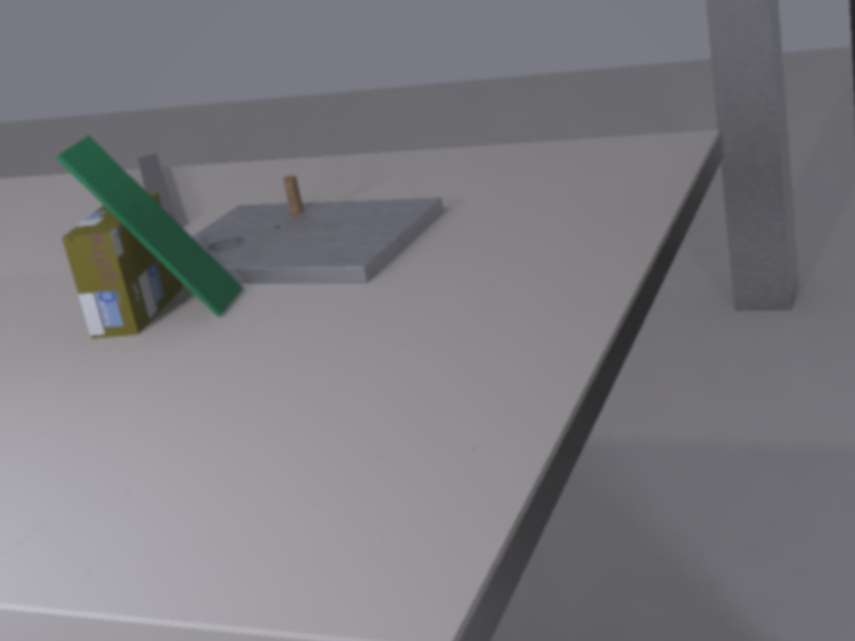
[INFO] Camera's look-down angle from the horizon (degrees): 23
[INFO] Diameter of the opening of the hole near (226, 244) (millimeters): 34
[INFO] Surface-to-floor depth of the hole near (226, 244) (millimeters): 4
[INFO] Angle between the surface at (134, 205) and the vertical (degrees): 35
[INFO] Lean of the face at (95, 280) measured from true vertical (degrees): 0
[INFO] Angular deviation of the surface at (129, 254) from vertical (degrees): 0
